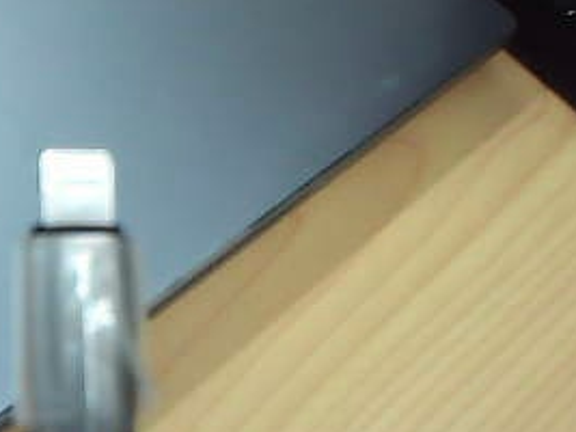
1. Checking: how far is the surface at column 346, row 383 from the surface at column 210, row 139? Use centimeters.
6.7 centimeters
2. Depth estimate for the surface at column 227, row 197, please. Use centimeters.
23.1 centimeters
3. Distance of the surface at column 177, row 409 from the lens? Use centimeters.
21.9 centimeters
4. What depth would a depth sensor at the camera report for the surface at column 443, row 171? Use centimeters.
28.7 centimeters
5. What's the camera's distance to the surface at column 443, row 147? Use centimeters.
29.2 centimeters
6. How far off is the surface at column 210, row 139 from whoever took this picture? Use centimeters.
23.8 centimeters
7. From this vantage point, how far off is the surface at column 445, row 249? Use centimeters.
27.1 centimeters
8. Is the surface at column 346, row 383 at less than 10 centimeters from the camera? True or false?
False
